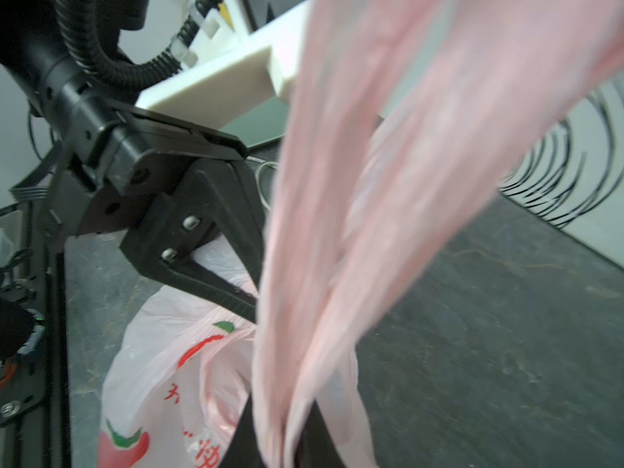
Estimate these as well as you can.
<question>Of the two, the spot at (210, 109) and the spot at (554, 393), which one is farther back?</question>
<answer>The spot at (554, 393)</answer>
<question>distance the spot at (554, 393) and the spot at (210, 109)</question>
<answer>430 mm</answer>
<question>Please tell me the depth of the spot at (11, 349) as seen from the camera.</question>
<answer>285 mm</answer>
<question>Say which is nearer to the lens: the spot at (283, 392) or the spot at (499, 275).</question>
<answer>The spot at (283, 392)</answer>
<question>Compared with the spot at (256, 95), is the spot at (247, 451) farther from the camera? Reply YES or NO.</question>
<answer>NO</answer>
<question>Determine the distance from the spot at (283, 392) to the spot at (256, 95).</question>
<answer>107 mm</answer>
